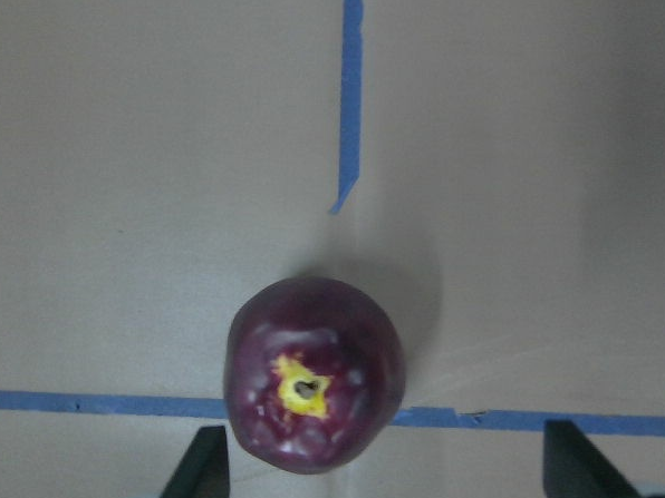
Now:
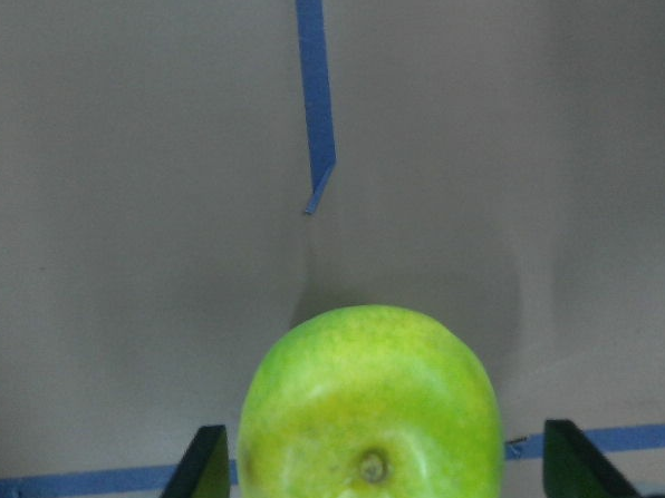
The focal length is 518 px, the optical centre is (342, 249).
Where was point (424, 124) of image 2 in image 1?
[431, 154]
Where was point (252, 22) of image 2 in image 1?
[307, 61]
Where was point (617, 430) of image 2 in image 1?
[558, 415]
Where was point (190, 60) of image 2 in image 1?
[256, 84]
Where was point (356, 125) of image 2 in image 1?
[378, 148]
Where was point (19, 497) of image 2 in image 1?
[76, 409]
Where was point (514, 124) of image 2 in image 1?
[502, 162]
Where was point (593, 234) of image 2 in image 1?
[554, 255]
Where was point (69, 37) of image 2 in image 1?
[166, 56]
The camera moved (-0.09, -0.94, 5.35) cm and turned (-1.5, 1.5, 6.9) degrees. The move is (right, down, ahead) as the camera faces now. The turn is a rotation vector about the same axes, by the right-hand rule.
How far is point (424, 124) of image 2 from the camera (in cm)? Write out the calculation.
In image 1: (431, 154)
Lens distortion: small
Without the rotation = (431, 154) rotated by (1.5, -1.5, -6.9) degrees = (405, 131)
Disparity in x = 405 - 424 = -19 px
Pixels from centre = 405 - 342 = 63 px
Depth = (focal length * move right - pixels from centre * move ahead) / disparity = (518 * (-0.09) - 63 * 5.35) / (-19) = (-46.62 - 337.05) / (-19) = -383.67 / (-19) = 20.2 cm
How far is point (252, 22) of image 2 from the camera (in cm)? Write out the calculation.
In image 1: (307, 61)
Lens distortion: small
Without the rotation = (307, 61) rotated by (1.5, -1.5, -6.9) degrees = (270, 51)
Disparity in y = 51 - 22 = 29 px
Pixels from centre = 51 - 249 = -198 px
Depth = (focal length * move down - pixels from centre * move ahead) / disparity = (518 * (-0.94) - (-198) * 5.35) / 29 = (-486.92 - (-1059.3)) / 29 = 572.38 / 29 = 19.7 cm
